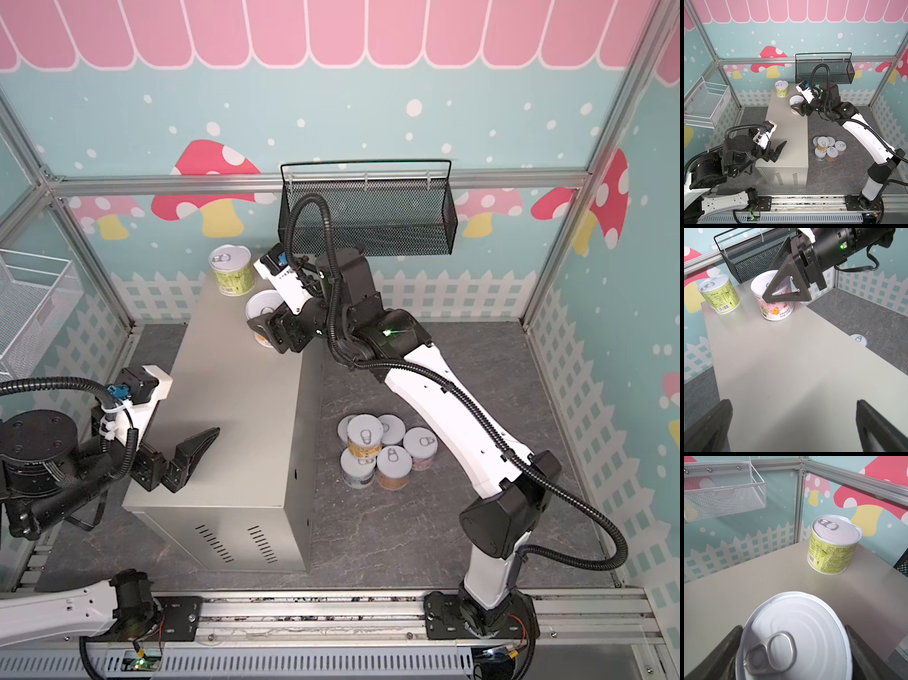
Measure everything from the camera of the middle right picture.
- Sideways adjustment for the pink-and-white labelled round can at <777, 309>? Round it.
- Roughly 1 inch left.
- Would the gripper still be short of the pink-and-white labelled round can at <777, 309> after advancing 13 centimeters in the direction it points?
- yes
